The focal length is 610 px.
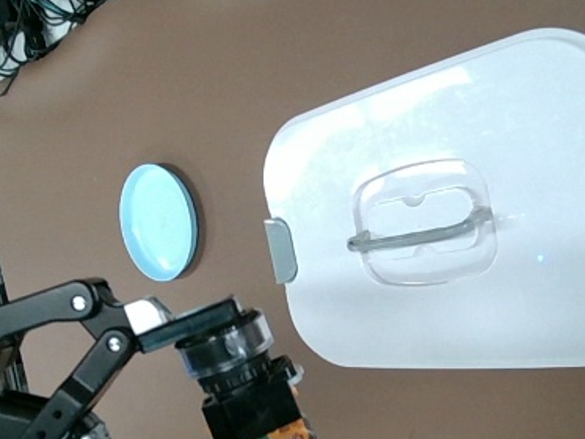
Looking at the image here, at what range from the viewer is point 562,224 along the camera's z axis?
1.368 ft

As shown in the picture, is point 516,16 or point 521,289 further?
point 516,16

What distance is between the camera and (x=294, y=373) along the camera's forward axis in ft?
0.750

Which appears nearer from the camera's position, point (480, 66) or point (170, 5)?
point (480, 66)

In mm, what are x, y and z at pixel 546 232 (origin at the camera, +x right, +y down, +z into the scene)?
(178, 10, 425)

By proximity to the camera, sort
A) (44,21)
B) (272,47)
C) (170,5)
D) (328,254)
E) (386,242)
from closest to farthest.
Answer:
(386,242)
(328,254)
(272,47)
(170,5)
(44,21)

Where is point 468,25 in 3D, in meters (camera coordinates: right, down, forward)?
(0.172, -0.190, 0.604)

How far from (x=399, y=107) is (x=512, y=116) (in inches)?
3.63

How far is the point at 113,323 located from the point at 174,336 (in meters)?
0.024

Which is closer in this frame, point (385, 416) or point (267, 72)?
point (385, 416)

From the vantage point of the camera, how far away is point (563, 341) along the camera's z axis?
0.427 m

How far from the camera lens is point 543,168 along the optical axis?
42.1 centimetres

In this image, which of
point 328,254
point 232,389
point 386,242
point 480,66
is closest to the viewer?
point 232,389

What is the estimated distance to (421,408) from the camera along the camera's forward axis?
2.265ft

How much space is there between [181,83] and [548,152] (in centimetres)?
60.6

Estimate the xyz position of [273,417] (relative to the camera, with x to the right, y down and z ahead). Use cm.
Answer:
(-0.7, 7.3, 22.0)

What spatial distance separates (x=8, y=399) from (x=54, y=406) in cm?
2.0

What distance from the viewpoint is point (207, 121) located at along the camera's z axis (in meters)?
0.869

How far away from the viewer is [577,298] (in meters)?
0.416

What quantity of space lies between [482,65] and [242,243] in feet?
1.593

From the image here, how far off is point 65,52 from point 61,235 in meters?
0.347

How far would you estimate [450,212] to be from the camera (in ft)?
1.552

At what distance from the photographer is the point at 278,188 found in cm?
58.3
